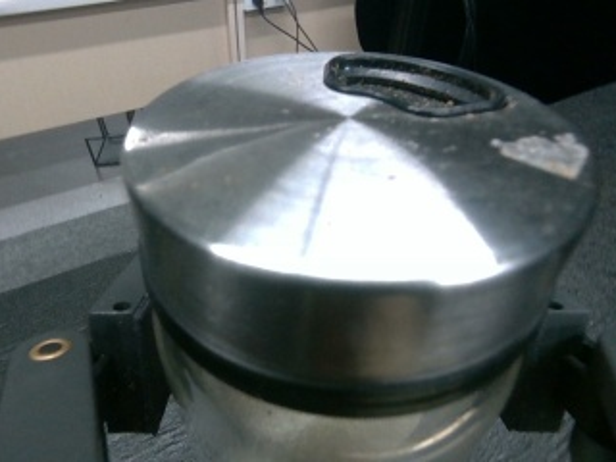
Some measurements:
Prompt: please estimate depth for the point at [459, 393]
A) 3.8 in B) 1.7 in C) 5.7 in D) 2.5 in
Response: D

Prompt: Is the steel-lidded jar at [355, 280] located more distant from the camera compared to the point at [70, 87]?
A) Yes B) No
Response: B

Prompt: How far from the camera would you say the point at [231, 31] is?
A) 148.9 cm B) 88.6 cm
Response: A

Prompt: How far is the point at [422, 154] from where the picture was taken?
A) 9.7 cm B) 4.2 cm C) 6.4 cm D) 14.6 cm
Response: C

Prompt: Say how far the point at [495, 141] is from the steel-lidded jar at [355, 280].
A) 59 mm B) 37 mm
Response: B

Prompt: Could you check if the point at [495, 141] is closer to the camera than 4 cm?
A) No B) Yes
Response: A

